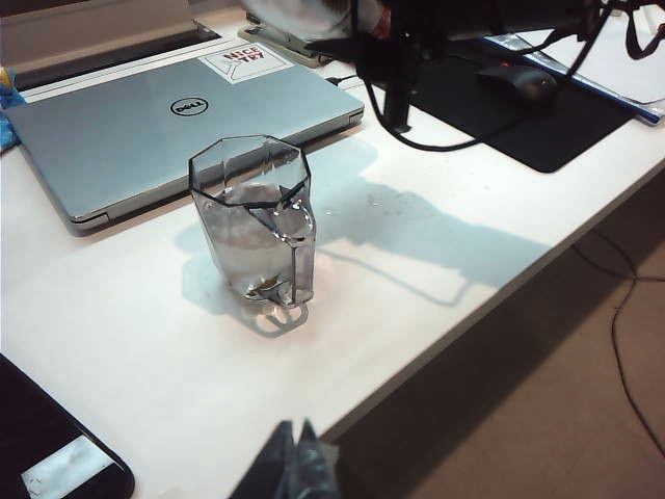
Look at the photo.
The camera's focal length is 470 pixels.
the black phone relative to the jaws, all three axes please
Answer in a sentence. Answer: From the current fingertip position, the black phone is reached by moving 0.154 metres left, 0.151 metres down and 0.110 metres forward.
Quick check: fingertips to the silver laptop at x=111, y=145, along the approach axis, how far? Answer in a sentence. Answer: The approach-axis offset between the TCP and the silver laptop is 0.388 metres.
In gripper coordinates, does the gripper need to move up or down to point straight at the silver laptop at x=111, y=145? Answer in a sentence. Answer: In the gripper's frame, the vertical direction toward the silver laptop at x=111, y=145 is down.
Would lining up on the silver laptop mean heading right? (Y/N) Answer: N
